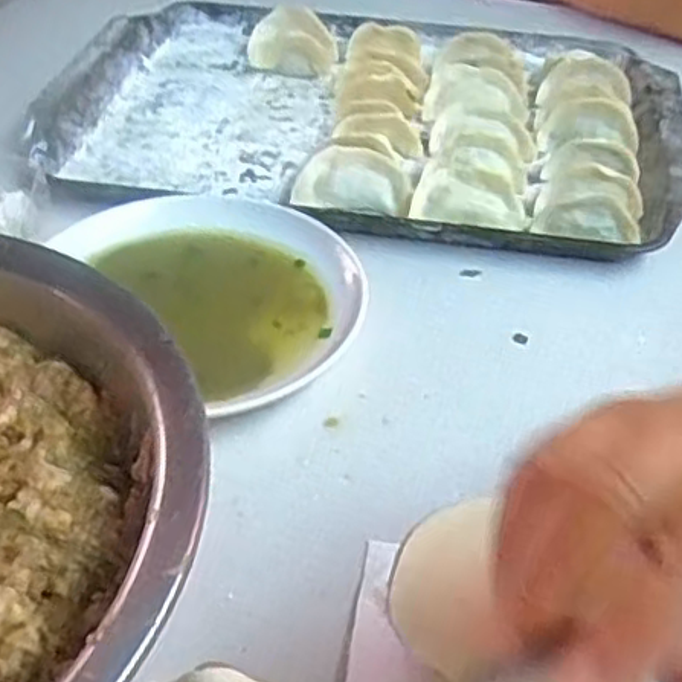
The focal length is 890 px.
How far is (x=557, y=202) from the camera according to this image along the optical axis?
506 mm

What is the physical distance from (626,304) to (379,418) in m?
0.161

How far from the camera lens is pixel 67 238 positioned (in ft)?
1.650

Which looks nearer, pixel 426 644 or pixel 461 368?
pixel 426 644

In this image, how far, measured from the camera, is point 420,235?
0.504m

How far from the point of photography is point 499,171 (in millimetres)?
531

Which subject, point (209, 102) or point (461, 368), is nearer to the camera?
point (461, 368)

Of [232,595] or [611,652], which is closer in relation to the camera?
[611,652]

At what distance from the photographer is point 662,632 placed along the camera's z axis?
0.609 feet

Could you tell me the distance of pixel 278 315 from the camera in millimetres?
448

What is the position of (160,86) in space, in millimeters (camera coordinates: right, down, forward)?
(-130, -184, 652)

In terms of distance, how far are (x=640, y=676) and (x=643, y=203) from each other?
1.291 feet

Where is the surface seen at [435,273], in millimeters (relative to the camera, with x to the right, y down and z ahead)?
(52, -37, 486)

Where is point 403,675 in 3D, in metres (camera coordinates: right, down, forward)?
(0.022, 0.118, 0.310)

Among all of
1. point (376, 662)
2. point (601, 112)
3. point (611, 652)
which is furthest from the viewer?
point (601, 112)

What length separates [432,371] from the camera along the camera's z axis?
1.431 ft

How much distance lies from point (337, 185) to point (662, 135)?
21.4cm

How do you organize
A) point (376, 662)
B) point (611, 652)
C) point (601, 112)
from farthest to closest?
point (601, 112)
point (376, 662)
point (611, 652)

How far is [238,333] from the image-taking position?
44.2 cm

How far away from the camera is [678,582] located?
0.189 m

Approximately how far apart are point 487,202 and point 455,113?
96 millimetres

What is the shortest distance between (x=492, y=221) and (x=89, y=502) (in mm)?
301

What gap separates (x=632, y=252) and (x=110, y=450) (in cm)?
31.3
